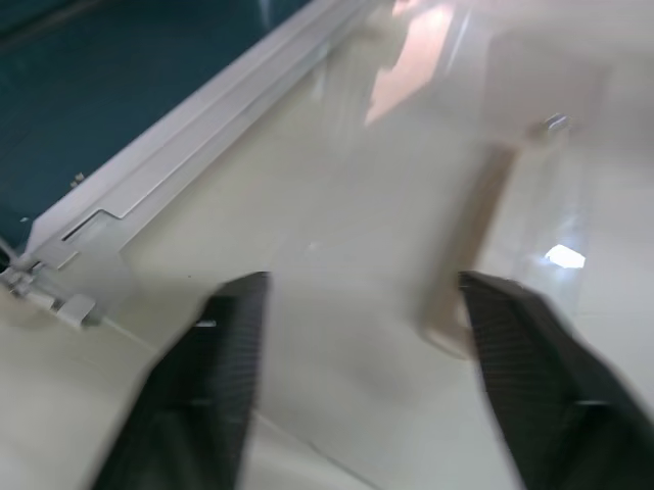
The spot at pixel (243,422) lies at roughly 7.6 centimeters from the camera.
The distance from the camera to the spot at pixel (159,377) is 6.7 centimeters.
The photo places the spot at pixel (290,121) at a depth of 20.9 centimeters.
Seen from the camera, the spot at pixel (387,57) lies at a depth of 25.8 centimeters.
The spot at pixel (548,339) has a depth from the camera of 6.8 centimeters.
